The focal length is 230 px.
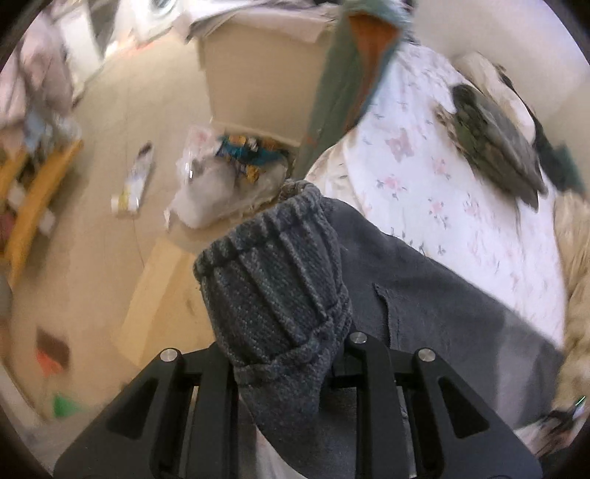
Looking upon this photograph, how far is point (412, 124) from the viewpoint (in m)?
0.341

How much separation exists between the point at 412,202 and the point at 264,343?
0.308 metres

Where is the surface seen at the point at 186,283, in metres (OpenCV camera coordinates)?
(-0.272, 0.116, 0.515)

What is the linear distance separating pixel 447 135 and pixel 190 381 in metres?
0.545

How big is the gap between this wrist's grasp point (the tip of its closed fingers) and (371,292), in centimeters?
7.2

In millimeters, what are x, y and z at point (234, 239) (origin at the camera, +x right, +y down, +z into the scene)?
(-18, 1, 67)

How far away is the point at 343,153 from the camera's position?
297mm

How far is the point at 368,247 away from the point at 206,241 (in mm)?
617

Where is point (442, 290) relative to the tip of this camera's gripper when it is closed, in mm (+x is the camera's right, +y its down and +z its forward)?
(161, 24, 76)

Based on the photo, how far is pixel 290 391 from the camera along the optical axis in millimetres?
59

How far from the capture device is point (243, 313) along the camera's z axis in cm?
6.3

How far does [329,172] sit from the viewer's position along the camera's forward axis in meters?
0.300

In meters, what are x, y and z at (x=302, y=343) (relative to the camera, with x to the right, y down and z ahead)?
(0.002, 0.032, 0.063)

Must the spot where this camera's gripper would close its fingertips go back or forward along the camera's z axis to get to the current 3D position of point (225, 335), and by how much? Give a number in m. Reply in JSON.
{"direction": "back", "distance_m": 0.066}

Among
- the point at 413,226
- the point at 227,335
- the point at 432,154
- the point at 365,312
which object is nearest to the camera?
the point at 227,335

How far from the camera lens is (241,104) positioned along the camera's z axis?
0.593 m

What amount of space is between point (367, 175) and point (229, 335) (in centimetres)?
28.1

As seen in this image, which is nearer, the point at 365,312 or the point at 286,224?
the point at 286,224

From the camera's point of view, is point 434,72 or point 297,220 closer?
point 297,220

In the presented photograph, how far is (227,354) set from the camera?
0.064 m

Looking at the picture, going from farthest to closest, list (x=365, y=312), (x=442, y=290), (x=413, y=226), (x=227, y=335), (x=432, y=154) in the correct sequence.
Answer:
(x=432, y=154) > (x=413, y=226) > (x=442, y=290) > (x=365, y=312) > (x=227, y=335)

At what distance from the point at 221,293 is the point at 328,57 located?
33.3 cm

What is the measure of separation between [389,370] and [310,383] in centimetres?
2.5

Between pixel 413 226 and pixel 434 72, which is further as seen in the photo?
pixel 434 72

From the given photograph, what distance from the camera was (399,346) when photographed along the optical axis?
15.3 centimetres

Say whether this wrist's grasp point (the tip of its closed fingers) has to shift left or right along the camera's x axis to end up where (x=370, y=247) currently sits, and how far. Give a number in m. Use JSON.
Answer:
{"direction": "right", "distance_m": 0.061}

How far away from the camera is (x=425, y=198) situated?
309mm
